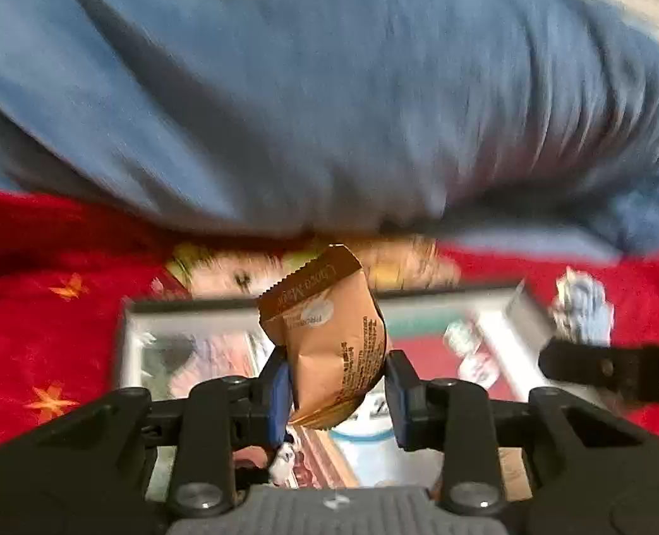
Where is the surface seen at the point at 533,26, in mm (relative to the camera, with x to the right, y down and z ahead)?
(168, -197, 326)

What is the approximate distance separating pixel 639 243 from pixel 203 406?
58.8cm

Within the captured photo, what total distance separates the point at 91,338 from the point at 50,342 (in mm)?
31

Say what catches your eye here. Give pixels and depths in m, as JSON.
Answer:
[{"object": "red blanket", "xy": [2, 323], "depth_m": 0.289}, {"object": "open box", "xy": [136, 323], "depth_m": 0.297}, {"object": "tan snack packet", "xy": [327, 332], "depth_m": 0.138}]

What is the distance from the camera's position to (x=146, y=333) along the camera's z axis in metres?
0.303

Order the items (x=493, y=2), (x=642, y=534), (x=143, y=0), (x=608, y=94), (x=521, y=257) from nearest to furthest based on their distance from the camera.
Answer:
(x=642, y=534) < (x=143, y=0) < (x=493, y=2) < (x=608, y=94) < (x=521, y=257)

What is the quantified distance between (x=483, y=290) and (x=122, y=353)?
0.277 m

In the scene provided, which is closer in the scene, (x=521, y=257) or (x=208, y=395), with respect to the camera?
(x=208, y=395)

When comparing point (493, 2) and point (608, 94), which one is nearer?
point (493, 2)

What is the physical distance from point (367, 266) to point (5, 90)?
0.324 m

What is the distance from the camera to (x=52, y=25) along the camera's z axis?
24.4cm

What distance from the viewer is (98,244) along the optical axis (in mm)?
346

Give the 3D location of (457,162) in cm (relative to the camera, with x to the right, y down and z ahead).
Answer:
(10.5, -8.6, 37.2)

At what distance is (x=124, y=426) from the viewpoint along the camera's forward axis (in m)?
0.079

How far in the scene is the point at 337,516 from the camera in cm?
5.8

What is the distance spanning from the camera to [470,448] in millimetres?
75

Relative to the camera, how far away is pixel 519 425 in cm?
9.2

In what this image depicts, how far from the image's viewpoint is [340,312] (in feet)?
0.454
